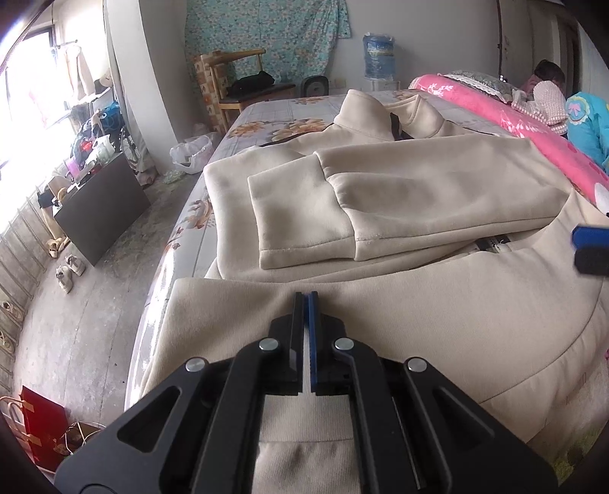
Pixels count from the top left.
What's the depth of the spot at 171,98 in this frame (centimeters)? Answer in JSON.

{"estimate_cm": 122.7}

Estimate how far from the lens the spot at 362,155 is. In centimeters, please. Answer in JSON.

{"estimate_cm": 22.3}

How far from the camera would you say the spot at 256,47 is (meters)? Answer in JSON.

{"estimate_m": 1.380}

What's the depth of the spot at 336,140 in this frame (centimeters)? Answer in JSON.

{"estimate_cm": 28.6}

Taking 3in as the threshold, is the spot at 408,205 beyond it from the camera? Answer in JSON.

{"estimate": true}

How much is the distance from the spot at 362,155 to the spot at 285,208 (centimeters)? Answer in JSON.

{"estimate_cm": 10.7}

